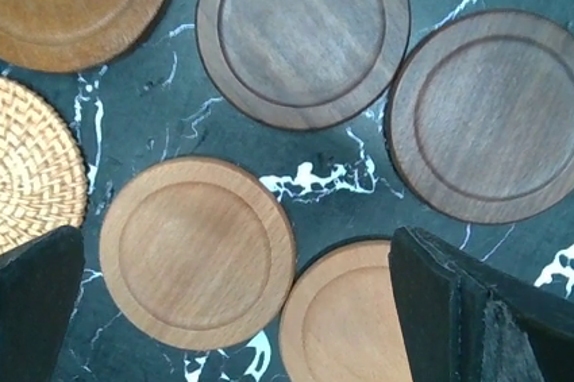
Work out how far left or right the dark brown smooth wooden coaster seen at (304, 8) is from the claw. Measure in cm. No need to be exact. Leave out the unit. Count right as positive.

3

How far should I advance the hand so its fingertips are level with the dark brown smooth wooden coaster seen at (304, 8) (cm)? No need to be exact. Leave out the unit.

11

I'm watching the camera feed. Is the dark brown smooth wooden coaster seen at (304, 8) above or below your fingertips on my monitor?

above

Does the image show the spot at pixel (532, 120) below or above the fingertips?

above

